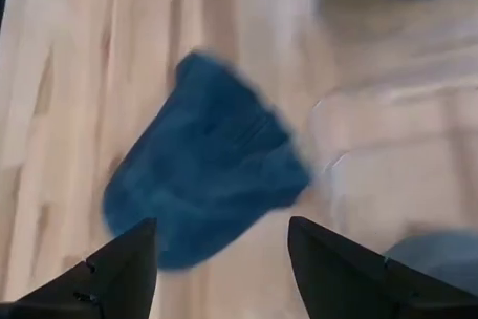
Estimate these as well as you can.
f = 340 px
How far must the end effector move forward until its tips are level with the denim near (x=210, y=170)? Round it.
It's 0.22 m.
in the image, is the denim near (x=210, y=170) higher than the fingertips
Yep.
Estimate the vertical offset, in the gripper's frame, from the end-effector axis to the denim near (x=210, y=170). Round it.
It's 0.06 m down.
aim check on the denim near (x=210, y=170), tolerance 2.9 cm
Nope
